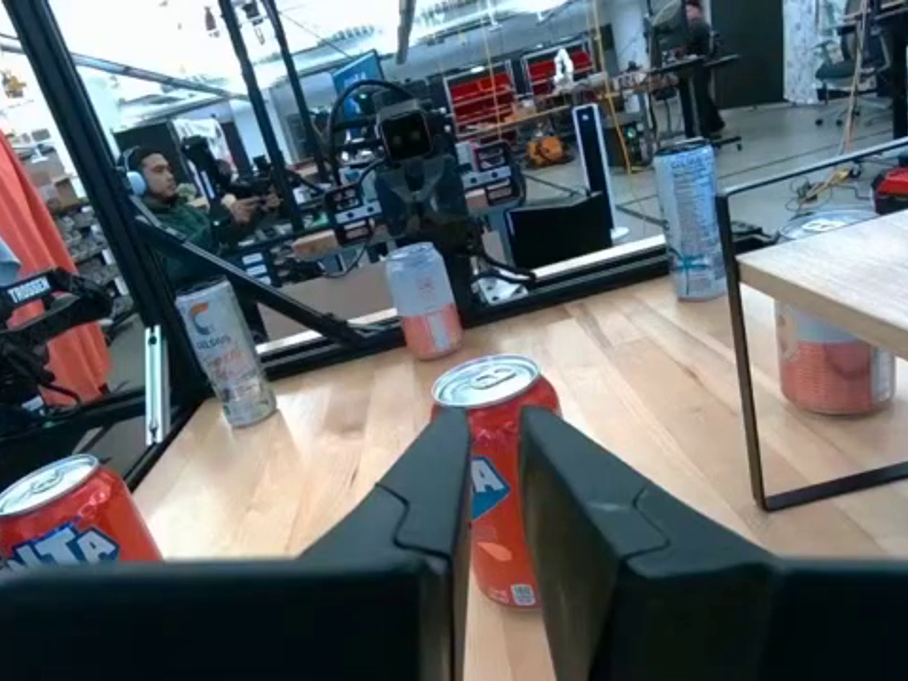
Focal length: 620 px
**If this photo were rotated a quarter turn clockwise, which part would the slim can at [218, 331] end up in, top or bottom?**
Top.

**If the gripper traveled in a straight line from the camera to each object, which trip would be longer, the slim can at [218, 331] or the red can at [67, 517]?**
The slim can.

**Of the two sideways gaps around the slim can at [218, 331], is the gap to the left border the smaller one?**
Yes.

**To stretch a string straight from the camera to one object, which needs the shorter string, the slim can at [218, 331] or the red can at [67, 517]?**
The red can.

